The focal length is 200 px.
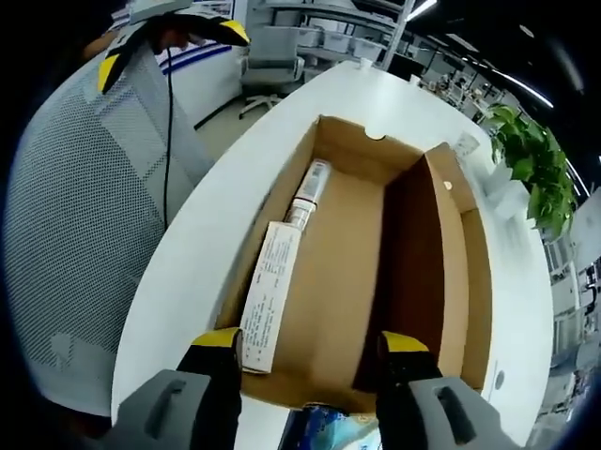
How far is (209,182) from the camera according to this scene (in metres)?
0.25

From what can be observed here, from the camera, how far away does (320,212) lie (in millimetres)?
251

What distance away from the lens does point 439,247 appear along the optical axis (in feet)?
0.51

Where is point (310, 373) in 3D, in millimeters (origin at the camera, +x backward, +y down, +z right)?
(-164, 131, 0)

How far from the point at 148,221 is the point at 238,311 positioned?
0.21 meters

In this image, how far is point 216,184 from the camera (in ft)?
0.82

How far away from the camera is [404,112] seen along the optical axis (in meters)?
0.52

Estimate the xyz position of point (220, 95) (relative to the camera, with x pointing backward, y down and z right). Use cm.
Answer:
(-146.4, -149.1, -92.4)

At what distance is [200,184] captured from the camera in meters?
0.25

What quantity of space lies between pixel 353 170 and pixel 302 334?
0.777 ft

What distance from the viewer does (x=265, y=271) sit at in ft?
0.46

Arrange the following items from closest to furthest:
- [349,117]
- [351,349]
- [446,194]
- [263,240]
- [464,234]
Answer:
[263,240] → [351,349] → [446,194] → [464,234] → [349,117]

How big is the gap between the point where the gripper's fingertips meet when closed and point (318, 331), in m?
0.07

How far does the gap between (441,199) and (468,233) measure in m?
0.13

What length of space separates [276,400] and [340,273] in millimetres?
152

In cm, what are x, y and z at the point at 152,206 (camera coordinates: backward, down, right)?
(-20.9, -4.8, -22.0)

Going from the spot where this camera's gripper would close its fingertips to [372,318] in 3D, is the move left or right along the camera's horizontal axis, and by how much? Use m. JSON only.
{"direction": "right", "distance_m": 0.056}

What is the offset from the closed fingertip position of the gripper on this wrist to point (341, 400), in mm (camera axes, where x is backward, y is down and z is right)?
(21, 59, 11)

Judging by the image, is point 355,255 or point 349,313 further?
point 355,255

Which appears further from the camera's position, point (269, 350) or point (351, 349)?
point (351, 349)

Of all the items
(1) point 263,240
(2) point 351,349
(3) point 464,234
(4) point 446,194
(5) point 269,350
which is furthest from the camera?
(3) point 464,234

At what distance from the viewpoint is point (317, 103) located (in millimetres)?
414

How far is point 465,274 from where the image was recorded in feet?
0.73

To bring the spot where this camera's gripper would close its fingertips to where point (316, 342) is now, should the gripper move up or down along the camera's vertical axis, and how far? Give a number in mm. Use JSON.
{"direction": "down", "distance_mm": 46}

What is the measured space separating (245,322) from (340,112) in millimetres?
483
